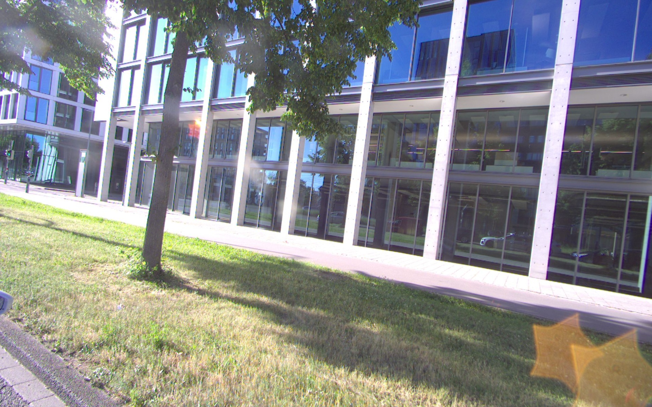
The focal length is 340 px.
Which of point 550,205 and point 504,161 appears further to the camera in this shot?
point 504,161

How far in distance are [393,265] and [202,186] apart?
14849 mm

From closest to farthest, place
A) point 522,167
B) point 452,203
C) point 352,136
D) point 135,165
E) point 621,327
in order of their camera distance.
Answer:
point 352,136, point 621,327, point 522,167, point 452,203, point 135,165

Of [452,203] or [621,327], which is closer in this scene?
[621,327]

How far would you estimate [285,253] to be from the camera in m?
11.2

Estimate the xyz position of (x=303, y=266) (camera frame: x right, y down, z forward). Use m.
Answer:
(-0.61, 1.31, 8.45)

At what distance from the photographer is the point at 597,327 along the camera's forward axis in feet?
21.0

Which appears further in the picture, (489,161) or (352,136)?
(489,161)

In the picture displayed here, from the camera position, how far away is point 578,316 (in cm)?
707

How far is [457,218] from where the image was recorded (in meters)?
16.6

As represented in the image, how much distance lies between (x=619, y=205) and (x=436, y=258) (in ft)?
54.6

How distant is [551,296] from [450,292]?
329 cm

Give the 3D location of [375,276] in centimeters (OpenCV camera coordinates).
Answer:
(127, 162, 883)

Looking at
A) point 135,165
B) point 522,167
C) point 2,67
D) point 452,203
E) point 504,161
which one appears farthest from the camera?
point 135,165

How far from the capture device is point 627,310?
829 cm

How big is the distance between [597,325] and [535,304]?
4.31 ft

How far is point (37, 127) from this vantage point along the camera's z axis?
129 ft

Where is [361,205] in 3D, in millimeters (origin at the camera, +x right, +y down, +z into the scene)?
(1571, -350, 15680)

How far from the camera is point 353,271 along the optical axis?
9145 millimetres

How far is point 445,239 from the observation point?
54.9ft

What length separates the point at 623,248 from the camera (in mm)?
12055

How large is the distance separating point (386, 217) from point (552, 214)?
331 inches

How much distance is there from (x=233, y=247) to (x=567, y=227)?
12.6m
